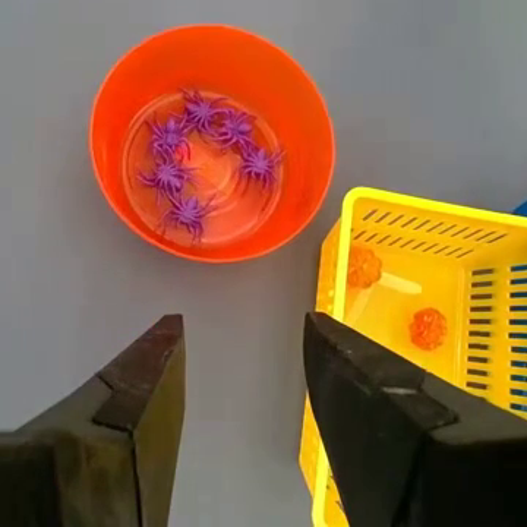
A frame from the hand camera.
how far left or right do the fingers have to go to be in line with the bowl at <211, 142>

left by 0.2 centimetres

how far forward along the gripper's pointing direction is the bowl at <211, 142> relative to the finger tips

17.6 centimetres

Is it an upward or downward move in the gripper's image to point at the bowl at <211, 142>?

up

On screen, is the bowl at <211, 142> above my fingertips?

yes

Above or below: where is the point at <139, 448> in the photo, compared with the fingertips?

below

